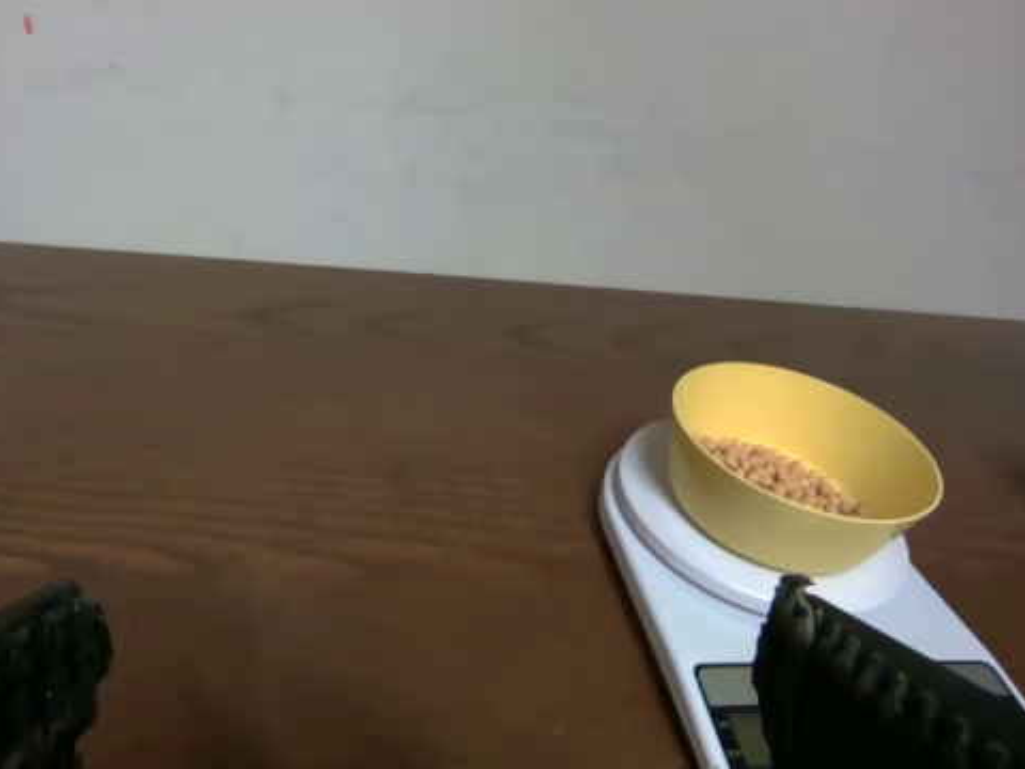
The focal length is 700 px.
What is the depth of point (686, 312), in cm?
63.9
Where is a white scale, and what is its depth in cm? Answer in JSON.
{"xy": [701, 590], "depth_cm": 30.2}
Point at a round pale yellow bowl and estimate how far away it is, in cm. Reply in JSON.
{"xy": [763, 404], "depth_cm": 36.9}
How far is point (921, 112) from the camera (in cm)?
61.1
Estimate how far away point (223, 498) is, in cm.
34.5
